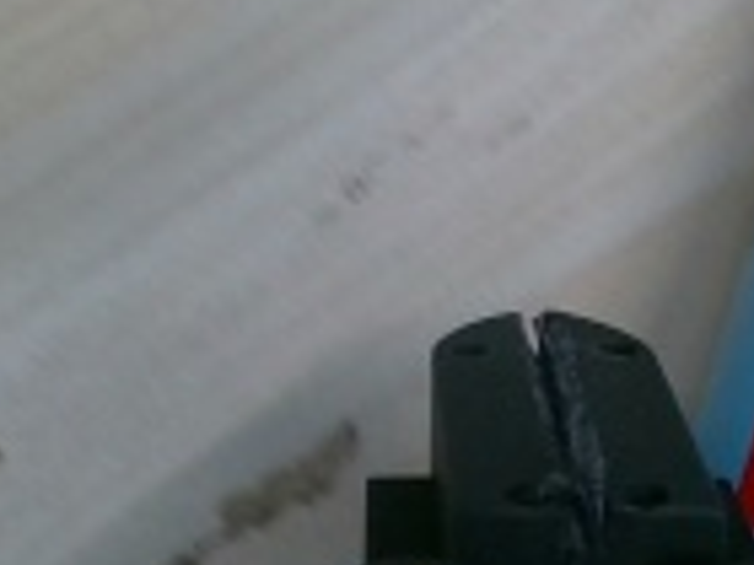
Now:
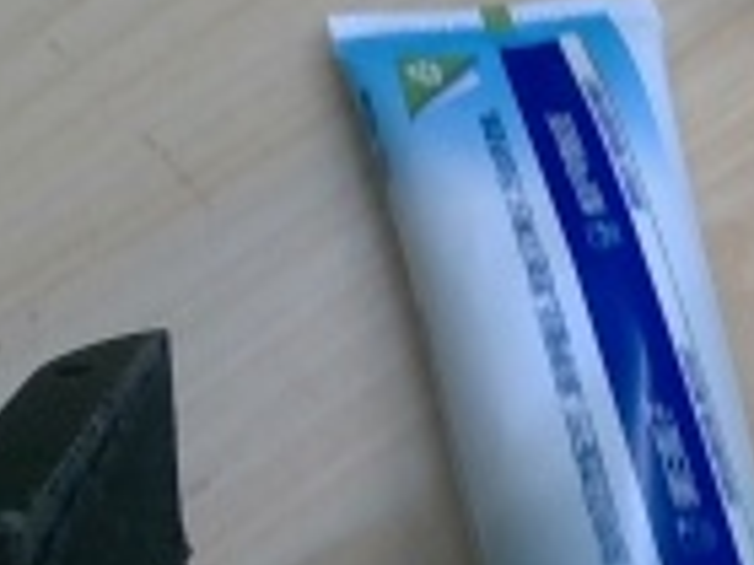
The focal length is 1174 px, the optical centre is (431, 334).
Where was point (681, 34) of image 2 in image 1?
out of view
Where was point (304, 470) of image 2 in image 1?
[649, 111]
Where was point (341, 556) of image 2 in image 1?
[709, 215]
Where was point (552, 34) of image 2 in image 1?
out of view
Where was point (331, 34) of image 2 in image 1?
out of view
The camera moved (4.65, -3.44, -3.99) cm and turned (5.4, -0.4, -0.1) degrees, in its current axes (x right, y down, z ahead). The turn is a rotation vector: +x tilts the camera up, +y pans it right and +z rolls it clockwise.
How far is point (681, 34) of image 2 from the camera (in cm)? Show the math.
In image 1: out of view, so can't triangulate
Depth ~ 22.1 cm
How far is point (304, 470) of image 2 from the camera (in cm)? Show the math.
In image 1: (649, 111)
Lens distortion: small
With the camera's turn undone = (649, 111) rotated by (-5.4, 0.4, 0.1) degrees = (655, 224)
Disparity in x = 655 - 304 = 351 px
Pixels from centre = 655 - 431 = 224 px
Depth = (focal length * move right - pixels from centre * move ahead) / disparity = (1174 * 4.65 - 224 * (-3.99)) / 351 = (5459.1 - (-893.76)) / 351 = 6352.86 / 351 = 18.1 cm
